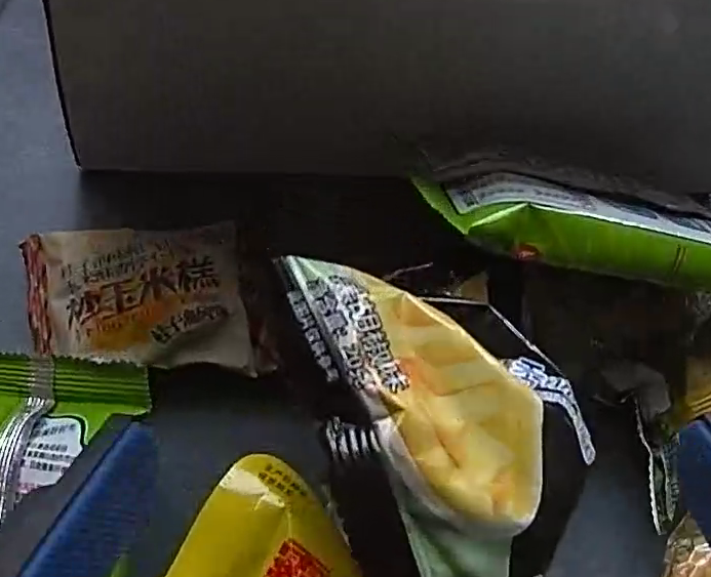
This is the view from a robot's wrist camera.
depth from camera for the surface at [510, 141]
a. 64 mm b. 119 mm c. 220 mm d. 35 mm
c
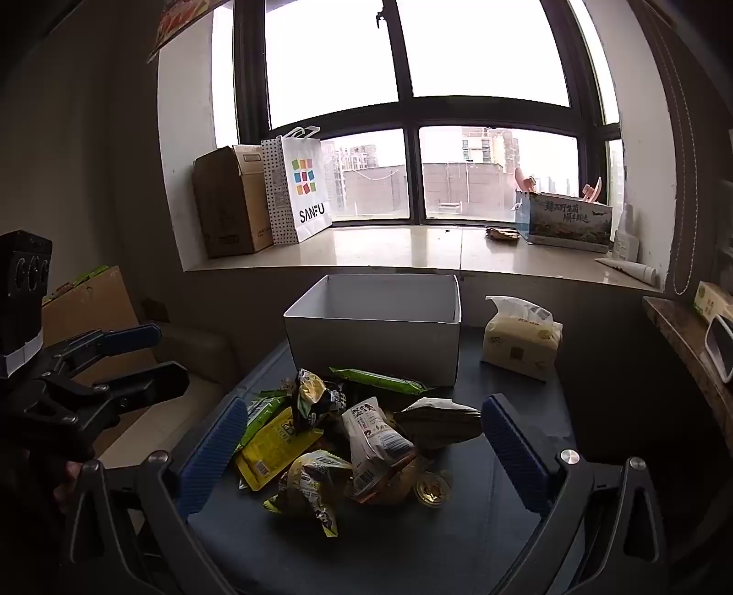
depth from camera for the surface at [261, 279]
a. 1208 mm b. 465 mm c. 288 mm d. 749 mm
d
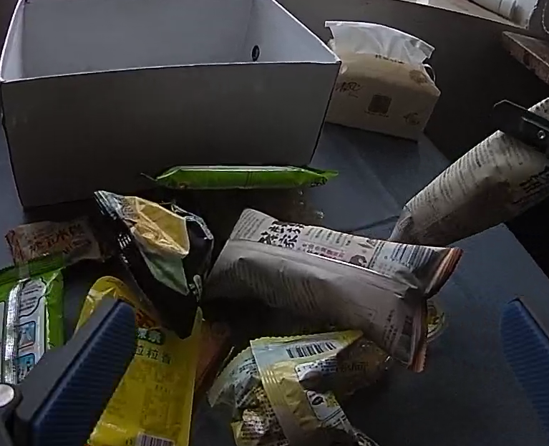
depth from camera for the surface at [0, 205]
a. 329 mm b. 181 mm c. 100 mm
a
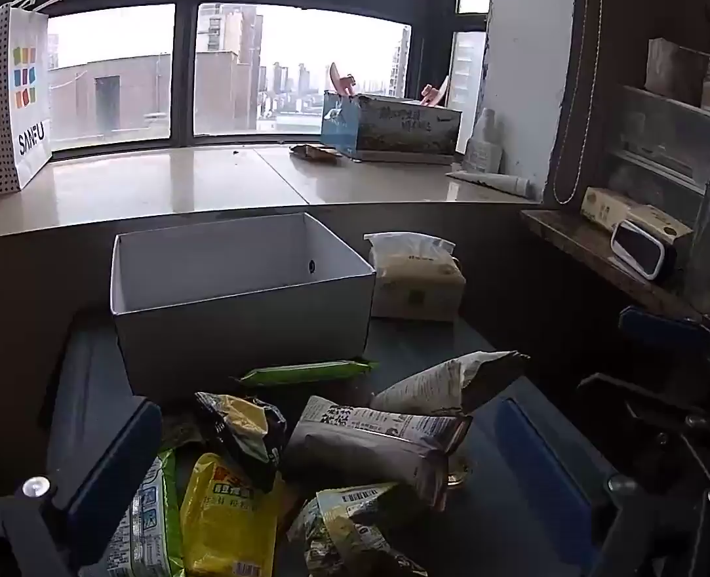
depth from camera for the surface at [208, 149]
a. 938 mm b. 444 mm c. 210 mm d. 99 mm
a
